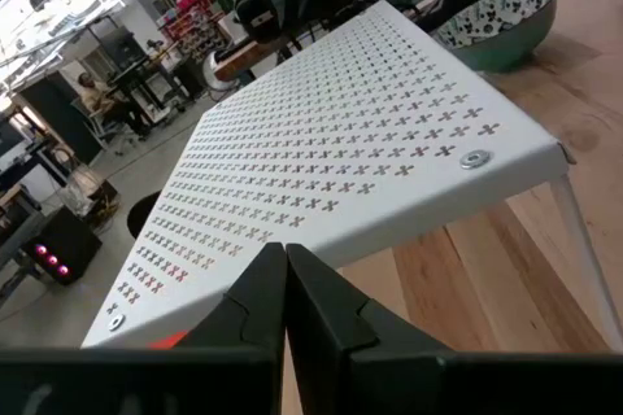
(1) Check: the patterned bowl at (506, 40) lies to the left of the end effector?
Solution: no
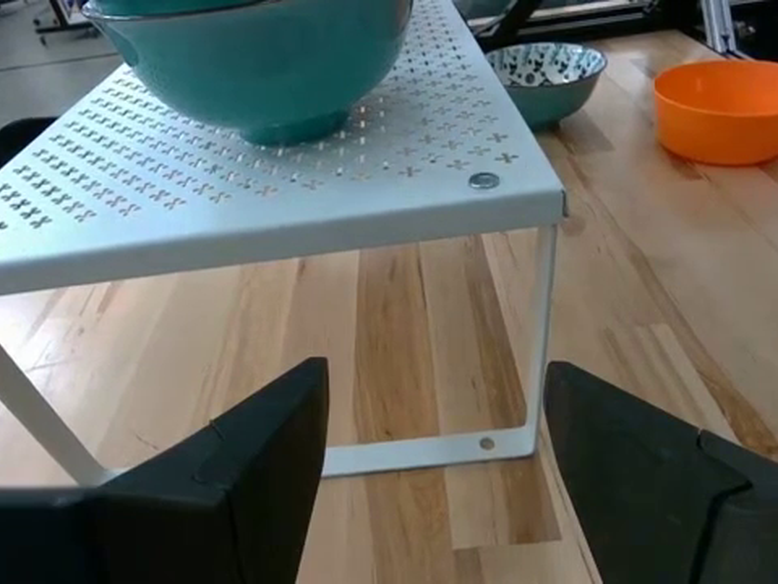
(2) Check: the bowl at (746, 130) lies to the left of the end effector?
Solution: no
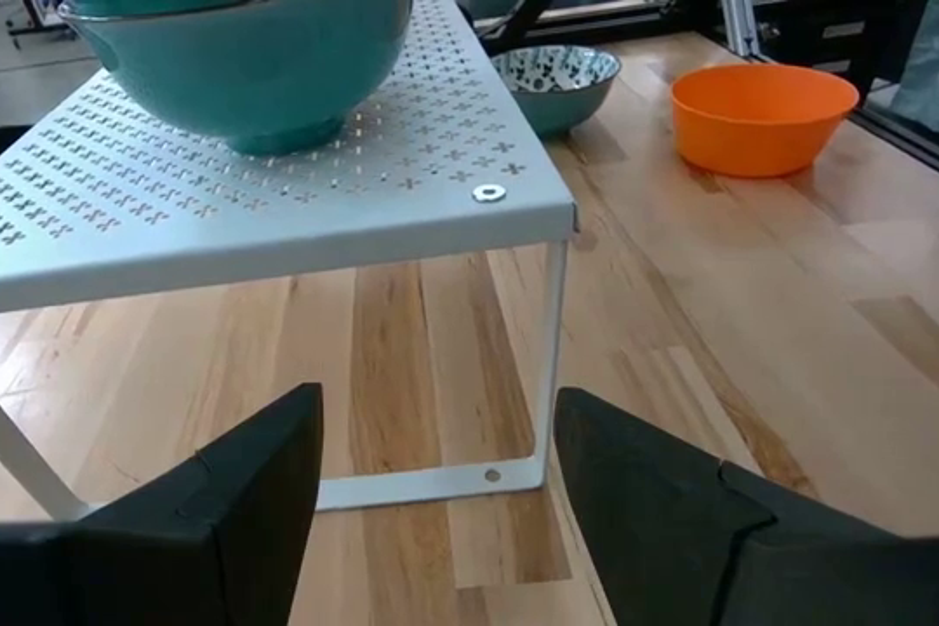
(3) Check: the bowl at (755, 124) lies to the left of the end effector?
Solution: no
